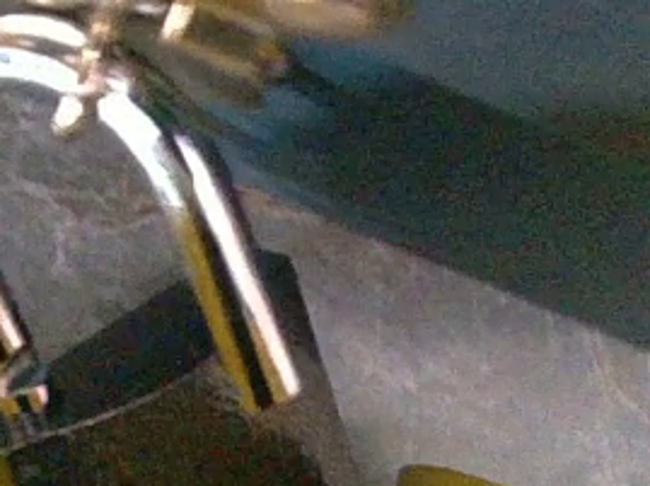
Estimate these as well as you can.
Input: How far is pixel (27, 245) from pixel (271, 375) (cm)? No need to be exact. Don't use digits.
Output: four centimetres
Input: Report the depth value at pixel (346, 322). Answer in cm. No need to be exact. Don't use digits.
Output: eleven centimetres
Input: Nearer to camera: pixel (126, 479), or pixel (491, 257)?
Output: pixel (126, 479)
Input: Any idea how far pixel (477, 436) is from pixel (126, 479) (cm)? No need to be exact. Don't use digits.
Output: five centimetres
